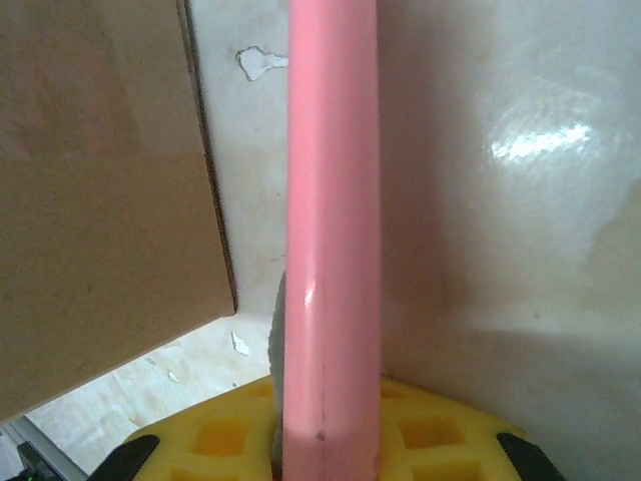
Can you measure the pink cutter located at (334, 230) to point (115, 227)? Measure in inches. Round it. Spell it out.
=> Two inches.
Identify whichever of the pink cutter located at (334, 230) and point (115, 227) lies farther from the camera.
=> Point (115, 227).
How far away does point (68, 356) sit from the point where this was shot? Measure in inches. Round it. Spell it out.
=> Three inches.
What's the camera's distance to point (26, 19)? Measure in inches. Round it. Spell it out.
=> Three inches.
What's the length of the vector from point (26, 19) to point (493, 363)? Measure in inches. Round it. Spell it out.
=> Four inches.
